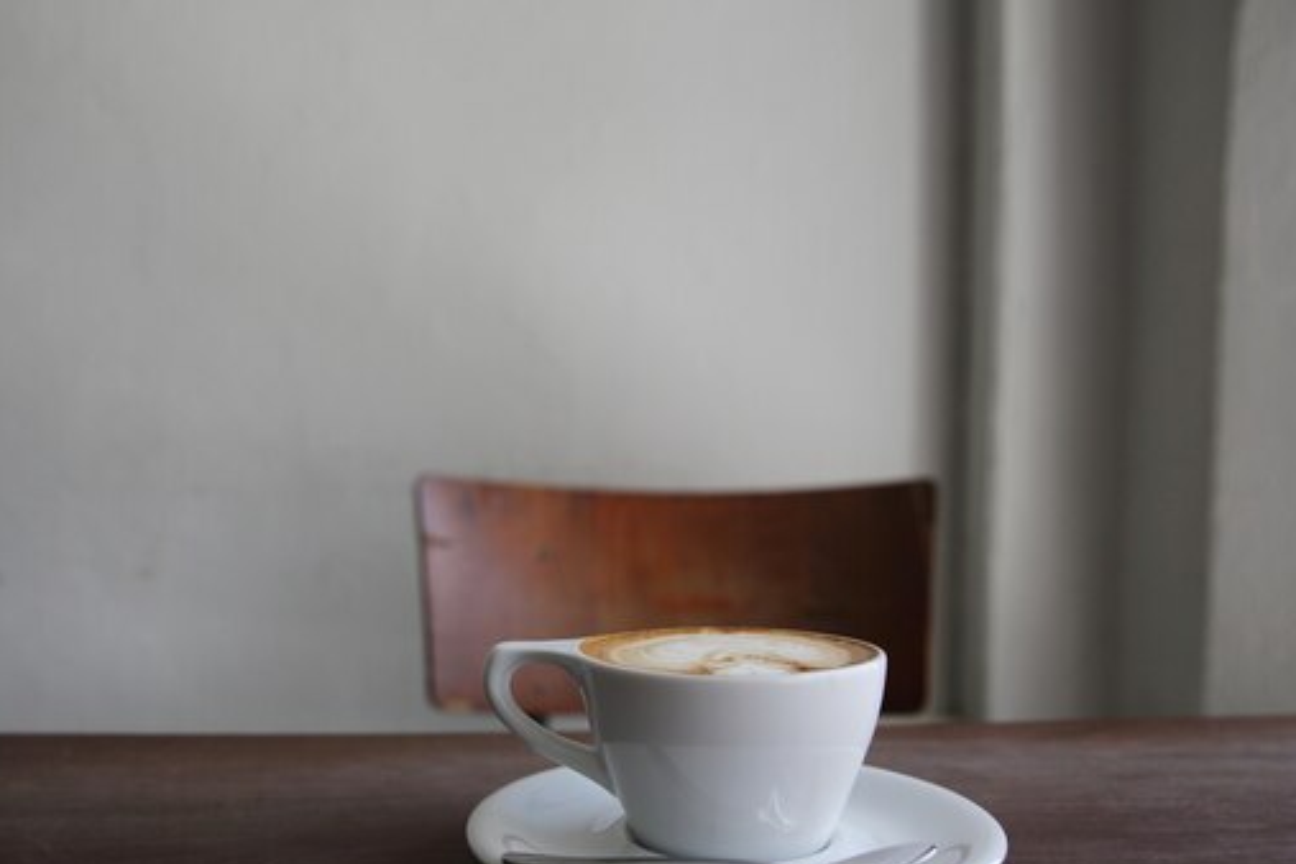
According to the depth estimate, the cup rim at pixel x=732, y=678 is 16.6 in from the camera.
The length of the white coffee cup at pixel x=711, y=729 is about 4.5 in.
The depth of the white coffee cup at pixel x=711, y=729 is 16.7 in.
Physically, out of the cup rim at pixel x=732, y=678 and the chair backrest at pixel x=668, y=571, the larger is the chair backrest.
